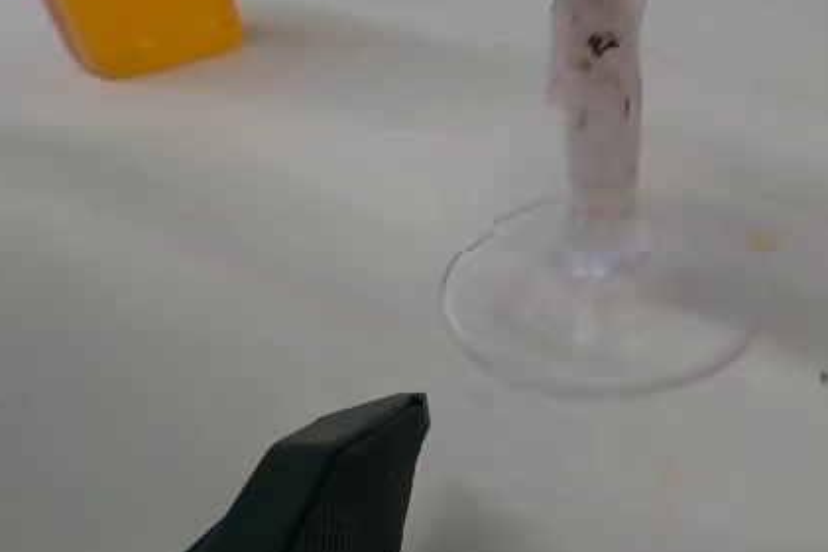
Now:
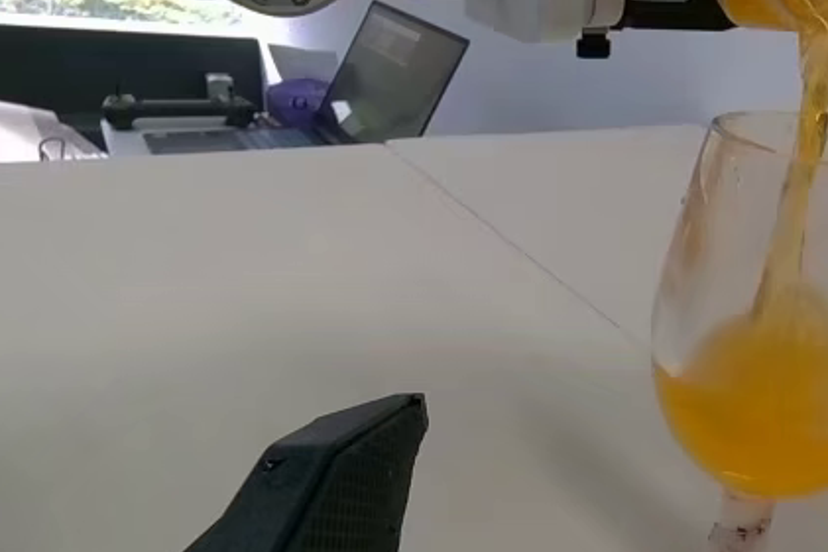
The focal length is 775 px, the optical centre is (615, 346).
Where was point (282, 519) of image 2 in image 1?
on the gripper
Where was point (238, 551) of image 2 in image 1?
on the gripper
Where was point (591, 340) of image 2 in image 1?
[371, 7]
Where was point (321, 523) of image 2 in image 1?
on the gripper
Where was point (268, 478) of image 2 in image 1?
on the gripper
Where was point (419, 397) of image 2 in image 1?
on the gripper
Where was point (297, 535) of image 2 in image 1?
on the gripper
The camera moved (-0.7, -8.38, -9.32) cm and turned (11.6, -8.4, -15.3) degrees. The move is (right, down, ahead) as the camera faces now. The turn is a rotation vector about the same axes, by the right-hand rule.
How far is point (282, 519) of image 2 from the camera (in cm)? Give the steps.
Same point in image 1: it moves with the camera, so can't triangulate
Depth ≈ 6.7 cm
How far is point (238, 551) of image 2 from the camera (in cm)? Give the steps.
Same point in image 1: it moves with the camera, so can't triangulate
Depth ≈ 6.4 cm
